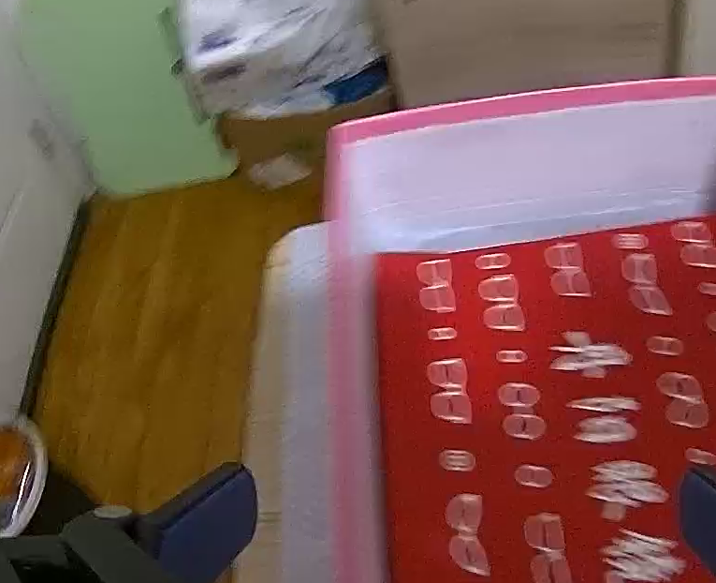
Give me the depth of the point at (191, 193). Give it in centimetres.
around 158.7 centimetres
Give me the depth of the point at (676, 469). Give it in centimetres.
around 26.8 centimetres
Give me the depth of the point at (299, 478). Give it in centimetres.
around 34.3 centimetres
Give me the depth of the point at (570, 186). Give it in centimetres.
around 34.3 centimetres
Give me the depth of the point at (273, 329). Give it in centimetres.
around 40.2 centimetres
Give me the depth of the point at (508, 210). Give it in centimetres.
around 35.7 centimetres
